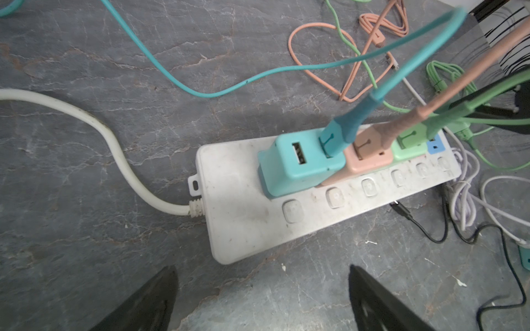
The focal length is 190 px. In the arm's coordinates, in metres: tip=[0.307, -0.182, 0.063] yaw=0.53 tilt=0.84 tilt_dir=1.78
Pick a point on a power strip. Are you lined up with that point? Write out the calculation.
Power strip: pixel (238, 224)
Where the gripper would land if lowered vertically: (247, 262)
Error right in the image ≈ -0.007 m
Error up in the image ≈ 0.023 m
Image right, in the arm's axes = (cos(yaw), sin(yaw)) = (cos(0.53), sin(0.53)) = (0.863, 0.506)
Image up, in the arm's axes = (-sin(yaw), cos(yaw)) = (-0.506, 0.863)
Move = error right · image right + error up · image up = -0.007 · (0.863, 0.506) + 0.023 · (-0.506, 0.863) = (-0.018, 0.016) m
New position = tip + move = (0.307, -0.182) + (-0.018, 0.016) = (0.289, -0.166) m
Distance to move = √((-0.018)² + 0.016²) = 0.024 m
Lined up (within 0.02 m)? 0.024 ≥ 0.02, so no
